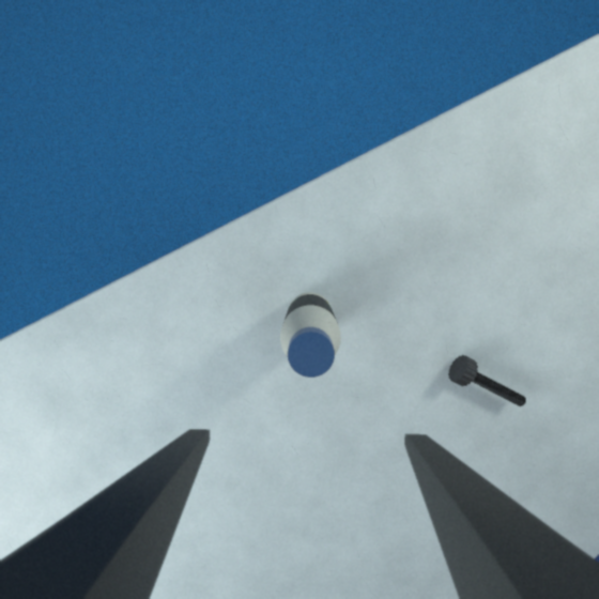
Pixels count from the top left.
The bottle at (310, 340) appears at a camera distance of 21.0cm.
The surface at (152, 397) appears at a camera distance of 35.5cm.
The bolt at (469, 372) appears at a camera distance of 31.3cm.
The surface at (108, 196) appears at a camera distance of 123.2cm.
